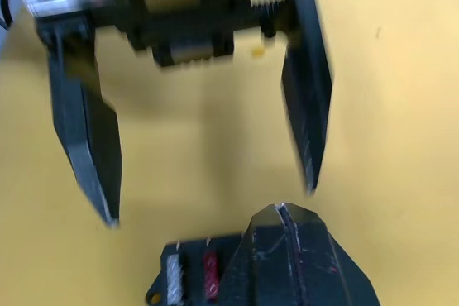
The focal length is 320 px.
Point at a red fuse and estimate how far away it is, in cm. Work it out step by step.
Pixel: (211, 256)
Endpoints: (209, 250), (212, 300)
Span in the image = √((212 - 209)² + (300 - 250)²) = 50 px
Actual span ≈ 2.4 cm
Distance from the camera = focal length · actual span / span in the image = 320 · 2.4 / 50 = 15.4 cm
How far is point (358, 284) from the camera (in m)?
0.064
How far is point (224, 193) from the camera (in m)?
0.185
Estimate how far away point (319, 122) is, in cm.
12.1
